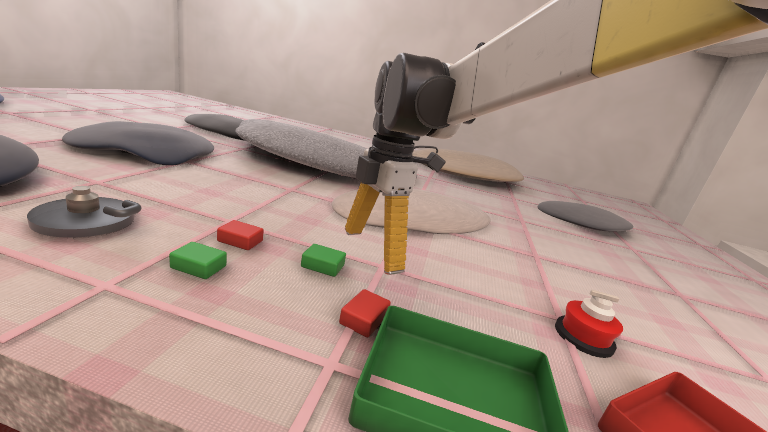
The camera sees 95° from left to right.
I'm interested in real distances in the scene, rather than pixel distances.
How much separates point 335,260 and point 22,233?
0.588 m

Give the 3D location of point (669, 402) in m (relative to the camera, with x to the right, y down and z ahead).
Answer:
(0.464, 0.303, 0.570)

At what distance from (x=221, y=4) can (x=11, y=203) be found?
109.75 inches

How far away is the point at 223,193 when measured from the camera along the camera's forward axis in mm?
1024

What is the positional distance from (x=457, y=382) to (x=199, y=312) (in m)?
0.416

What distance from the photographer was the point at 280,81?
2.966 meters

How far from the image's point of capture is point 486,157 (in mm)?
2023

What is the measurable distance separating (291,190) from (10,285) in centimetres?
69.2

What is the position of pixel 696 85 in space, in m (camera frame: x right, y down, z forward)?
(2.062, -0.861, 2.314)

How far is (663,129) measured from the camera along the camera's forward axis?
95.82 inches

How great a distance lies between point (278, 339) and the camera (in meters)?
0.538

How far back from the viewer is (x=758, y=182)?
2068 millimetres

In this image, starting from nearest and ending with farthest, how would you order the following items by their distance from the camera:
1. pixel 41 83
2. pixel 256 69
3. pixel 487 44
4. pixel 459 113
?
1. pixel 487 44
2. pixel 459 113
3. pixel 41 83
4. pixel 256 69

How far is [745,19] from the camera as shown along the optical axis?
130 mm

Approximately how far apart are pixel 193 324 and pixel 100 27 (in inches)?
115.16

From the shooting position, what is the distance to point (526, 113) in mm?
2603

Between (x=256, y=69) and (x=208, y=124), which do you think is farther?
(x=256, y=69)

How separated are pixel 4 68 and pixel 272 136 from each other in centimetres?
195.3

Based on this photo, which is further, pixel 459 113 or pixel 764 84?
pixel 764 84

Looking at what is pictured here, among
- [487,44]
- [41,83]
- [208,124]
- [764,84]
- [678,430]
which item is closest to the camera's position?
[487,44]

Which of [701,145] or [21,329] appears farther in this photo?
[701,145]

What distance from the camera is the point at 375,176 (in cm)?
51.4

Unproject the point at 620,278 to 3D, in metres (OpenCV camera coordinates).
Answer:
(0.672, 0.178, 0.997)
